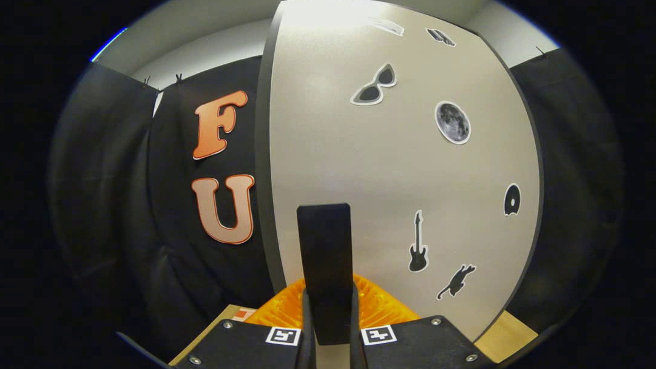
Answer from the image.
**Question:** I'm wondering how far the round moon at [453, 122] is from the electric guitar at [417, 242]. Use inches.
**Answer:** 4.8 inches

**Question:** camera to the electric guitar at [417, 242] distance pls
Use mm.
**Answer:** 145 millimetres

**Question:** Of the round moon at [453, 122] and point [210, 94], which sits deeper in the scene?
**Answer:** point [210, 94]

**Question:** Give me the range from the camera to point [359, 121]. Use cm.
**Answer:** 14.4 centimetres

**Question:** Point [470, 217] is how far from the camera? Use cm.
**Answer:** 14.5 centimetres

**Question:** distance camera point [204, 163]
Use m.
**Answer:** 0.694 metres

